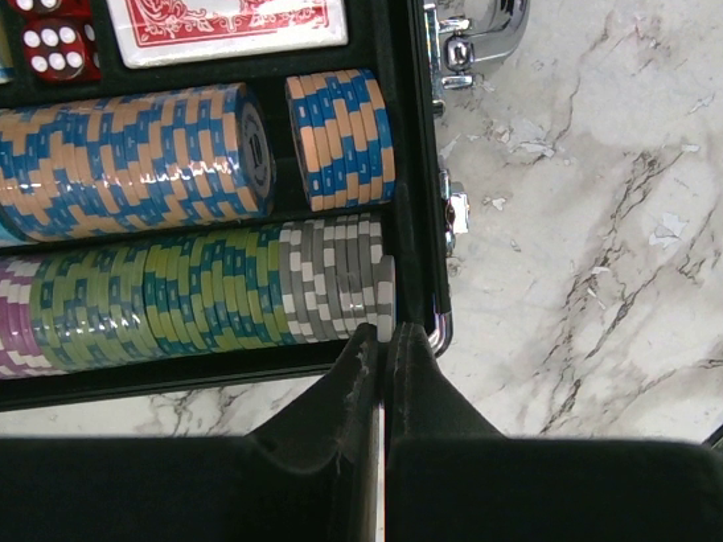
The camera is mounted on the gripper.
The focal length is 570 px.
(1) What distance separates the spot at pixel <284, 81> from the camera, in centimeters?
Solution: 17.2 centimeters
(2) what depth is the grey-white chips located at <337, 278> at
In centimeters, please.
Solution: 17.1 centimeters
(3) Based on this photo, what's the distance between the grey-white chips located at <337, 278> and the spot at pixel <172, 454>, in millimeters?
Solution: 137 millimeters
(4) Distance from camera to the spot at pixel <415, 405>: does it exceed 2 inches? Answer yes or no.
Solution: yes
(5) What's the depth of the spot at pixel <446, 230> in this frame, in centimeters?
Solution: 17.6 centimeters
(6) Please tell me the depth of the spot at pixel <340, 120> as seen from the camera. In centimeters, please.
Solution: 15.4 centimeters
